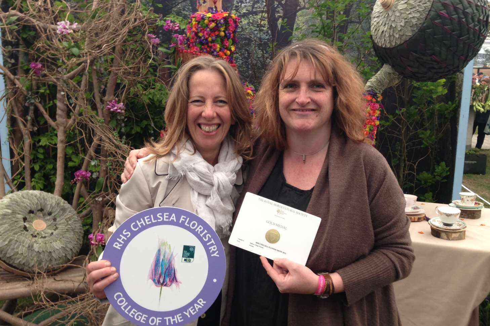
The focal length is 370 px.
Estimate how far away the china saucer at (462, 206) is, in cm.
272.7
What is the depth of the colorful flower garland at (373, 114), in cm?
254.3
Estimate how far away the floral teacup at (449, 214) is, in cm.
234.0
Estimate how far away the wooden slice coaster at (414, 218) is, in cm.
268.2
